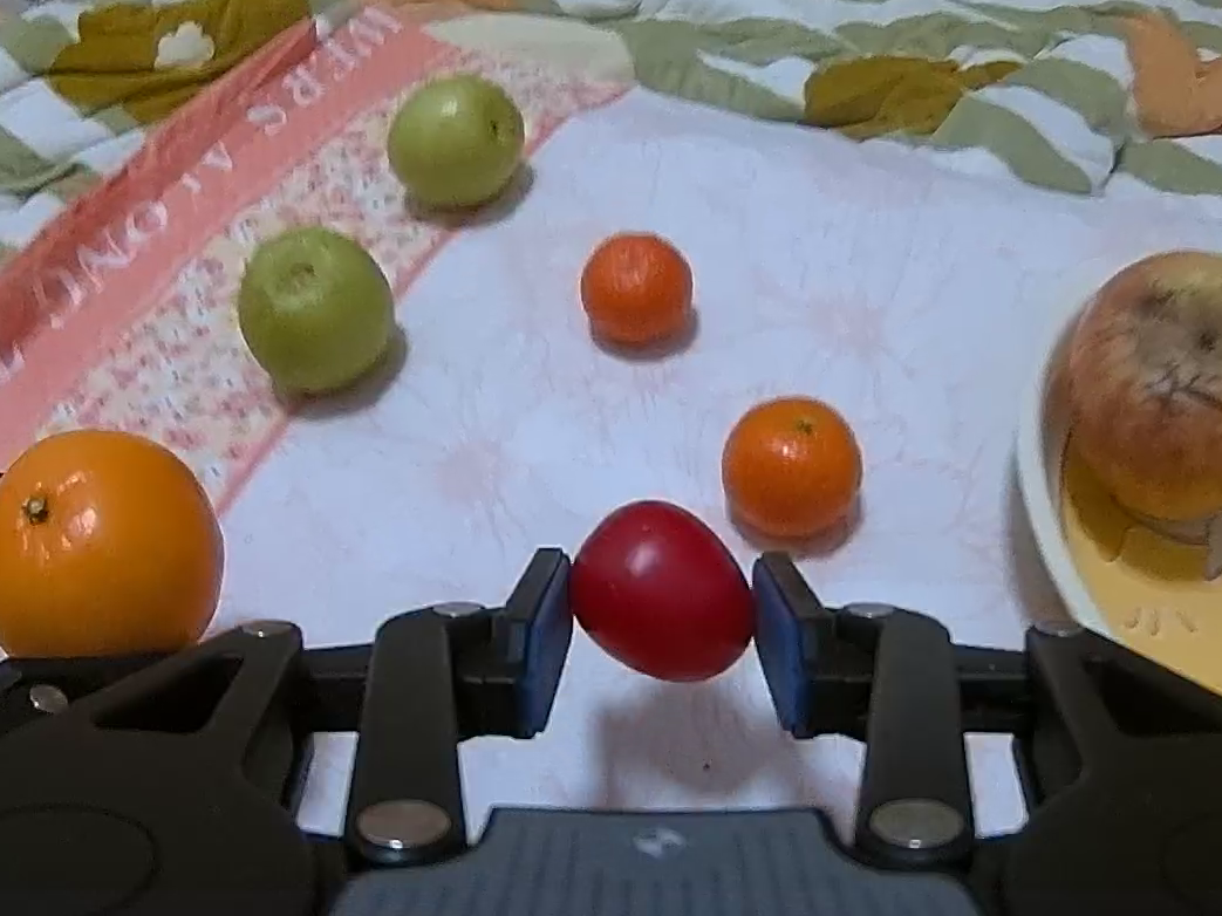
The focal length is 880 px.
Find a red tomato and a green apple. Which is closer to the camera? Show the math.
Red tomato: at (656, 587), depth ≈ 13.4 cm
Green apple: at (311, 301), depth ≈ 26.0 cm
Depths: 13.4 < 26.0
Closer: red tomato
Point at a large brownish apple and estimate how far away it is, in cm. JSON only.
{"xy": [1189, 370], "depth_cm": 18.5}
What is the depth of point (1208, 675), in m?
0.19
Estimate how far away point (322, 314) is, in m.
0.26
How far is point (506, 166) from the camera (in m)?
0.34
